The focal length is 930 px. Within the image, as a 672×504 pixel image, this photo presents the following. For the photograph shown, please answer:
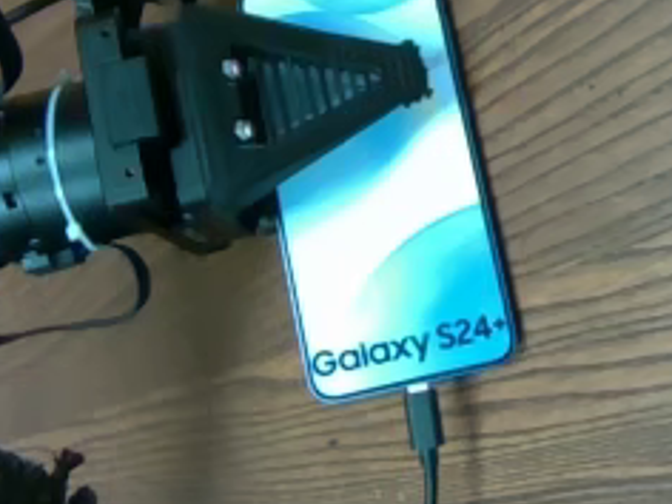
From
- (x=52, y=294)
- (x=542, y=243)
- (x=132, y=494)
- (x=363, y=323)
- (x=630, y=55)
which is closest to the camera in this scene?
(x=630, y=55)

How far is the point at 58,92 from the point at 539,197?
16.6 centimetres

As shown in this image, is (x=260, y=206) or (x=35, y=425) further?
(x=35, y=425)

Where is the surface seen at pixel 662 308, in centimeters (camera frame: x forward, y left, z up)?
(29.1, -10.6, -1.9)

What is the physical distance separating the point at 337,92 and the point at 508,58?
6.5 cm

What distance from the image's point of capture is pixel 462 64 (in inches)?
13.47

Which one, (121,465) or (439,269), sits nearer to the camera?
(439,269)

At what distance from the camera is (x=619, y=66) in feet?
0.967

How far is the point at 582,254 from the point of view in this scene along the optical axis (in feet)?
1.021

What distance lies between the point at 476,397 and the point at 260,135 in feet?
0.414

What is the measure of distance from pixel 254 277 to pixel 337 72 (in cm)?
14.9

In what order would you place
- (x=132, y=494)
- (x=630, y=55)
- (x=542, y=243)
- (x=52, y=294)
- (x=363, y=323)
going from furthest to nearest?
(x=52, y=294)
(x=132, y=494)
(x=363, y=323)
(x=542, y=243)
(x=630, y=55)

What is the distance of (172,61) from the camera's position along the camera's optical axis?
30.7 centimetres

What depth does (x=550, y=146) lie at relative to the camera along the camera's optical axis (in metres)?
0.317

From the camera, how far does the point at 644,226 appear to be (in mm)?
293

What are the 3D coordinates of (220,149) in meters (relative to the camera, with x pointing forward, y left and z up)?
(0.303, 0.035, 0.033)

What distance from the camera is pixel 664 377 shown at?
292 millimetres

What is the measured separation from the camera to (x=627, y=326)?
300 mm

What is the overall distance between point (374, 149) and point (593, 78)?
0.090 m

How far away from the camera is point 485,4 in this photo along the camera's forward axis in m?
0.333

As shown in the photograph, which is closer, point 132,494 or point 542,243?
point 542,243

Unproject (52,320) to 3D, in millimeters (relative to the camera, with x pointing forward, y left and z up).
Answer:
(569, 155, -37)

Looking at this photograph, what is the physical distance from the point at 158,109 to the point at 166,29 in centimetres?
2.7
